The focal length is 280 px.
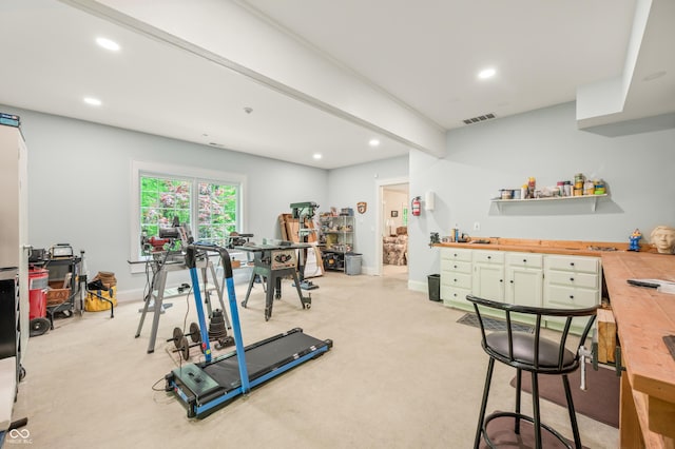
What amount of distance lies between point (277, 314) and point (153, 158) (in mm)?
3643

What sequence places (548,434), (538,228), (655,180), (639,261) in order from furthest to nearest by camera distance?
1. (538,228)
2. (655,180)
3. (639,261)
4. (548,434)

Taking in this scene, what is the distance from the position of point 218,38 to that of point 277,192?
5.09 meters

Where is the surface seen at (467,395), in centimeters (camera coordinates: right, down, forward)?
(101, 133, 219)

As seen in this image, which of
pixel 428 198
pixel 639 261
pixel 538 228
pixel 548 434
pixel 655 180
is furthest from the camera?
pixel 428 198

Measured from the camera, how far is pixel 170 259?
3.45 metres

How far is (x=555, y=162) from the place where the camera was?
390 cm

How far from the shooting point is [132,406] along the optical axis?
2.07m

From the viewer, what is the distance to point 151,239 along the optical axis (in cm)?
319

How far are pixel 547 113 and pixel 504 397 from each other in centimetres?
379

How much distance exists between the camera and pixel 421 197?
5.33 m

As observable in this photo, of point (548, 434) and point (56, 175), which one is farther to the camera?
point (56, 175)

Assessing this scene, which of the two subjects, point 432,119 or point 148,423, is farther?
point 432,119

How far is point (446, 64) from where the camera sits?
295 cm

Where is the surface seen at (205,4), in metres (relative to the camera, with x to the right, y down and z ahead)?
(-0.91, -1.52, 1.94)

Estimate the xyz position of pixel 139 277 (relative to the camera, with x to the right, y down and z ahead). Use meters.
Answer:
(-3.47, 0.93, 4.93)

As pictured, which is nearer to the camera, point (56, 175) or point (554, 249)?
point (554, 249)

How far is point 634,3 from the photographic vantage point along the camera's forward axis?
6.88 feet

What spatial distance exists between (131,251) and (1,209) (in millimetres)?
2434

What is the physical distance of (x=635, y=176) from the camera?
339 cm

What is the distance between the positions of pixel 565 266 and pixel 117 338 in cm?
531

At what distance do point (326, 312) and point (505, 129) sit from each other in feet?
12.8

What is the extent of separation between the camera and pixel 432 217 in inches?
203
